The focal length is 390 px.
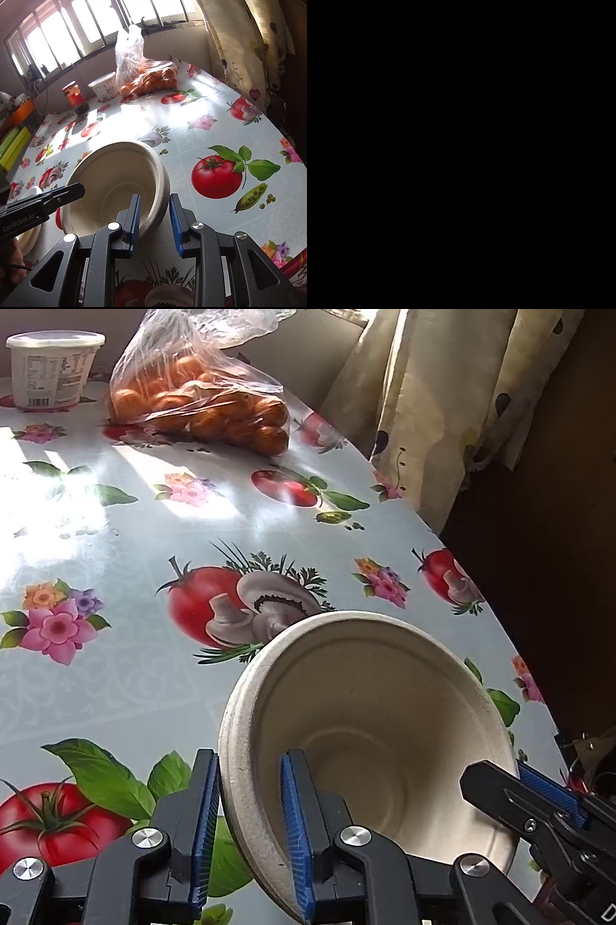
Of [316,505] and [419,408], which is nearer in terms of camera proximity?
[316,505]

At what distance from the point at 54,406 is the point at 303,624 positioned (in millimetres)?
413

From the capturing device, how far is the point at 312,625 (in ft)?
0.485

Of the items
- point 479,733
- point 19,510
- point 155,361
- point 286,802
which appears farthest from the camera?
point 155,361

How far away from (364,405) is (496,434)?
39.1 centimetres

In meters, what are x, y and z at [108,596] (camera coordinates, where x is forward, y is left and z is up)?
(0.196, 0.109, 0.013)

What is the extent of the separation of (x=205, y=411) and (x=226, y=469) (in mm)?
77

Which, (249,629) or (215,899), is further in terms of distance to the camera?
(249,629)

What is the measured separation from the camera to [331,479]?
0.432 meters

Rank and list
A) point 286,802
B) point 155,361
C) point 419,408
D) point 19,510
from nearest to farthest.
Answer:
point 286,802
point 19,510
point 155,361
point 419,408

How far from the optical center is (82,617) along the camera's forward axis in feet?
0.590

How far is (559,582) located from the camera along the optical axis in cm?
81.9

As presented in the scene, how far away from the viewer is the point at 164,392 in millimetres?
348

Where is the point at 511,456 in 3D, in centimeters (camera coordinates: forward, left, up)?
(85.3, -53.7, 42.0)

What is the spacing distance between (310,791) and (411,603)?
25.2 cm

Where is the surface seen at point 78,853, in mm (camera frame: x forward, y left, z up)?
(109, 84, -89)

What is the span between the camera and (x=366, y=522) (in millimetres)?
392

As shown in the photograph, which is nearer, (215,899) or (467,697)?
(215,899)

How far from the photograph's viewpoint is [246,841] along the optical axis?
9.1 cm

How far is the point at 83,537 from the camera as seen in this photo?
0.714 feet

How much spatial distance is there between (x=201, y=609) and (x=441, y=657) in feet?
0.436

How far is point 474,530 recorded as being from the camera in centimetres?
98.5

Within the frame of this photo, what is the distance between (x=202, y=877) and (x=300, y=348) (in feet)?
2.589
